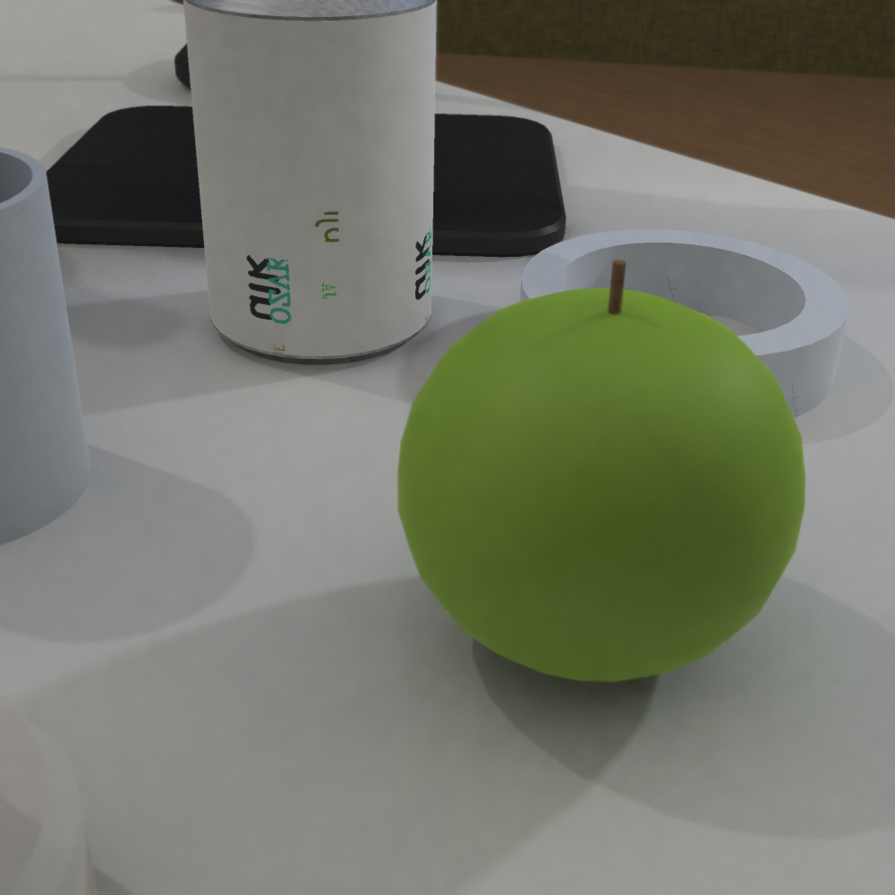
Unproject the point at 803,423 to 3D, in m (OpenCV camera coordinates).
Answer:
(0.105, -0.007, 0.352)

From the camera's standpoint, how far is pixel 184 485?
31.6 centimetres

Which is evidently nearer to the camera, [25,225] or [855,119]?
[25,225]

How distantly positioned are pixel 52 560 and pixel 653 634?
0.486 feet

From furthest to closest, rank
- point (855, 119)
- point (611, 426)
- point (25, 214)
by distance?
point (855, 119)
point (25, 214)
point (611, 426)

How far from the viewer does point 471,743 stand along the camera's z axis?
0.777ft

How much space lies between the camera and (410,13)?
13.18 inches

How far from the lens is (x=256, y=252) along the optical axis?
35.8 centimetres

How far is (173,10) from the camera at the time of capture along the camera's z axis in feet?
2.818

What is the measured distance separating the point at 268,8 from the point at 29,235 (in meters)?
0.099

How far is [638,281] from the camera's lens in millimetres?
417

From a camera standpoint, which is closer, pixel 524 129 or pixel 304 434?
pixel 304 434

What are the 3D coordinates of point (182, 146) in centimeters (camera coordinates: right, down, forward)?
(-12.0, -13.6, 54.2)

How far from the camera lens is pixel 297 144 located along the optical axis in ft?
1.110

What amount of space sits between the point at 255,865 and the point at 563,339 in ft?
0.358

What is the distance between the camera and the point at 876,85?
136.19 inches

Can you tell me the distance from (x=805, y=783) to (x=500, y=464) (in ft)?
0.284

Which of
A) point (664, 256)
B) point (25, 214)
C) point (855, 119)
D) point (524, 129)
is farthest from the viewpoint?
point (855, 119)

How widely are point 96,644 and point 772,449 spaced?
14.8cm

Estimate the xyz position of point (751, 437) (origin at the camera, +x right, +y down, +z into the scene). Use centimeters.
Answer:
(5.5, -0.2, 21.7)

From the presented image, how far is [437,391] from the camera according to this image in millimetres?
232

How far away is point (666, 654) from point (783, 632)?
0.056m
